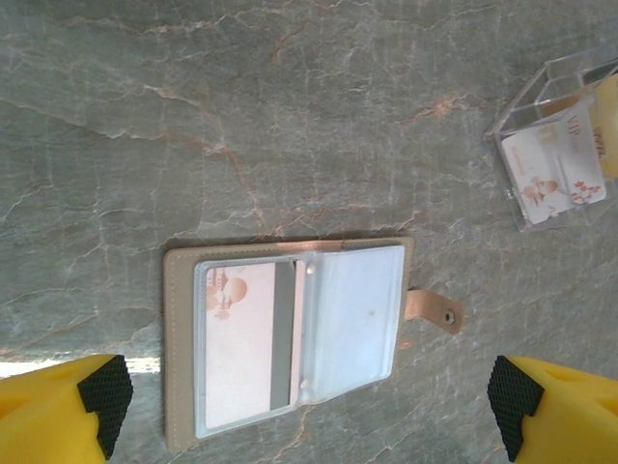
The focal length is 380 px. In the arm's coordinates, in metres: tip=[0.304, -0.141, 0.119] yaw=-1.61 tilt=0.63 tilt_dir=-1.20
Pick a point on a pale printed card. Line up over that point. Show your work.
Pale printed card: pixel (555, 185)
Going straight down, the gripper lands at: (189, 270)
Error right in the picture ≈ 0.274 m
Error up in the picture ≈ 0.025 m
Picture right, in the arm's axes = (cos(yaw), sin(yaw)) = (cos(-1.61), sin(-1.61)) = (-0.039, -0.999)
Picture up, in the arm's axes = (-sin(yaw), cos(yaw)) = (0.999, -0.039)
Move = error right × picture right + error up × picture up = 0.274 × (-0.039, -0.999) + 0.025 × (0.999, -0.039) = (0.014, -0.275) m
Target = tip + move = (0.304, -0.141) + (0.014, -0.275) = (0.318, -0.416) m
Distance to move = √(0.014² + (-0.275)²) = 0.275 m
Lined up to begin with (within 0.02 m)? 0.275 ≥ 0.02, so no
